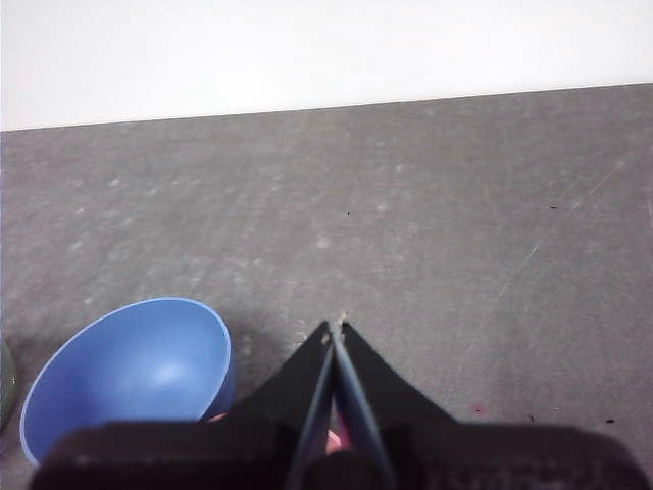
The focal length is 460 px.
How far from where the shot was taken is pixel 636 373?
35.5 centimetres

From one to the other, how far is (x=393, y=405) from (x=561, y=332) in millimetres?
359

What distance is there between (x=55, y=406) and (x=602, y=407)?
400 millimetres

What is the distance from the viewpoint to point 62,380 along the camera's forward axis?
1.153 feet

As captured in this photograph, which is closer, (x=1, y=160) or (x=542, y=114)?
(x=542, y=114)

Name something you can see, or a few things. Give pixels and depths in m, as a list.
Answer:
- blue bowl [131,370]: 0.394 m

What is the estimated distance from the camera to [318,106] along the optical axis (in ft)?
2.607

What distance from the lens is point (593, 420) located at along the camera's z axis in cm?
33.4

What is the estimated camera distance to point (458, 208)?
1.755 feet

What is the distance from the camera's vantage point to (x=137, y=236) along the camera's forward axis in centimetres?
58.3

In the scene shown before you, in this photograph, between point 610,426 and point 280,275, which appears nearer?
point 610,426

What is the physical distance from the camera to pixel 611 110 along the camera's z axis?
2.134ft

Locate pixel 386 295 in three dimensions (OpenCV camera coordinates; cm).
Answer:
(5.1, 5.1, 45.1)

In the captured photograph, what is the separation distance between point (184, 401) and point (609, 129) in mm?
612

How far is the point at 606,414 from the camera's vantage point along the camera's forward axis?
335 millimetres

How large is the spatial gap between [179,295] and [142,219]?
16.9 centimetres

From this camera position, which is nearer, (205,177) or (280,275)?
(280,275)

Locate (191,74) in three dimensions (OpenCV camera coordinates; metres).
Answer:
(-0.244, -0.289, 0.788)
